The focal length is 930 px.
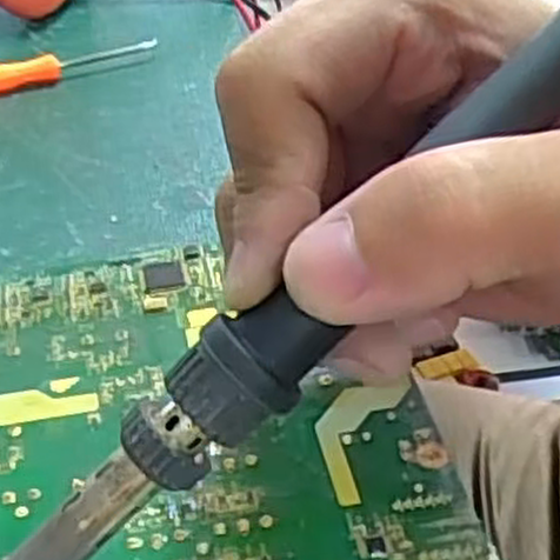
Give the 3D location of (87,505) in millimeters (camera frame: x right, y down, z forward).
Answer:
(-38, 45, 180)

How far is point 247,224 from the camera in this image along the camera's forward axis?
0.174 m

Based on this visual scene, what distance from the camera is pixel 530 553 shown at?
503 mm

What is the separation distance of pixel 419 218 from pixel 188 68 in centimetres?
32.1

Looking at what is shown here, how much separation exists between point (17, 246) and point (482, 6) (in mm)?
224

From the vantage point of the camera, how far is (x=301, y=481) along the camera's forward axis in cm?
22.1

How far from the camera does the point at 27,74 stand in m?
0.448

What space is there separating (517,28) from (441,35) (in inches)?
0.55

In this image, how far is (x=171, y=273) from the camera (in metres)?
0.282

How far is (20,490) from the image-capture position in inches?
8.63

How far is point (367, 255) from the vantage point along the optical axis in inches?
6.18

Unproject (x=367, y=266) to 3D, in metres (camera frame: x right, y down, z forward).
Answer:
(0.014, -0.002, 0.157)

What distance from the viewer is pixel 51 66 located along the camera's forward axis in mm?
451

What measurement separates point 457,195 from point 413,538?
92mm

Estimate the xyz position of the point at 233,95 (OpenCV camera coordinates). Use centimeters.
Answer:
(-0.9, -3.3, 17.1)

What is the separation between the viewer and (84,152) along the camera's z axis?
0.404 m

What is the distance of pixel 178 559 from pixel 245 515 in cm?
1.9

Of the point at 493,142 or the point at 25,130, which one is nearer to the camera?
the point at 493,142

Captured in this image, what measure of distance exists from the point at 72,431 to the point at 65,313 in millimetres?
47
